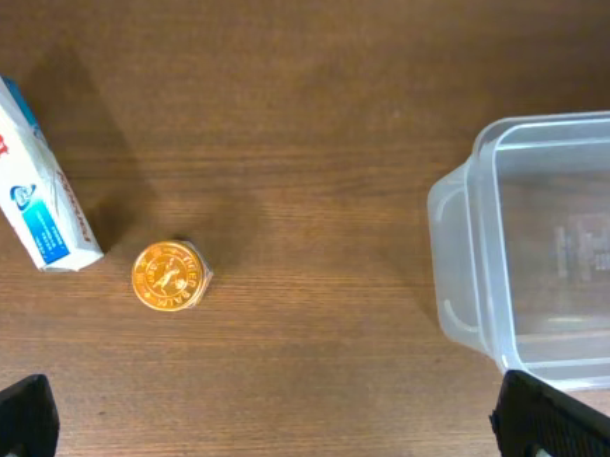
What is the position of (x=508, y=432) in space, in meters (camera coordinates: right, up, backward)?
(0.041, -0.041, -0.093)

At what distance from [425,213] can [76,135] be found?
24.5 centimetres

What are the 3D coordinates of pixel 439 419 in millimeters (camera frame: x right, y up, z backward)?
(90, -128, -306)

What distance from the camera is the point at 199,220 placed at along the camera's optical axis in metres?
0.304

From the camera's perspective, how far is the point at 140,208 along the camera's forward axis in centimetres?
30.1

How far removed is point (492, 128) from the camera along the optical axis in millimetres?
227

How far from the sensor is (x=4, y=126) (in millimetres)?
249

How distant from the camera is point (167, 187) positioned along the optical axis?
0.998ft

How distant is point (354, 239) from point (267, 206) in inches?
2.49

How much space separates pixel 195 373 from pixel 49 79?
0.734 feet

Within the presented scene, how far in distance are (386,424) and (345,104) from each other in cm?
22.0

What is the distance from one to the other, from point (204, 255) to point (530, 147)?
0.674ft

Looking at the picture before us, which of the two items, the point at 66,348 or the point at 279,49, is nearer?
the point at 66,348

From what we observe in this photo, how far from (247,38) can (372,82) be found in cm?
9.4

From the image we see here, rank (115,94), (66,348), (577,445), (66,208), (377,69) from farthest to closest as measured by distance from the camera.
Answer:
(377,69) → (115,94) → (66,348) → (66,208) → (577,445)

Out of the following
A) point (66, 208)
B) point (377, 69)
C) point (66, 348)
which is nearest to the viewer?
point (66, 208)

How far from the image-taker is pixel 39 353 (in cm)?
28.2

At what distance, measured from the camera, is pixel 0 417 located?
2.89 inches

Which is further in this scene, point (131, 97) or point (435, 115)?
point (435, 115)

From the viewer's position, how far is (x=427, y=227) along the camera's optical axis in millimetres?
321

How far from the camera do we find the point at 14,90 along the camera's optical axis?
0.274 metres

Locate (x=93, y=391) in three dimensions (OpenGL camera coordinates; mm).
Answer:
(-136, -105, -283)

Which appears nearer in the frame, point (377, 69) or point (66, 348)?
point (66, 348)
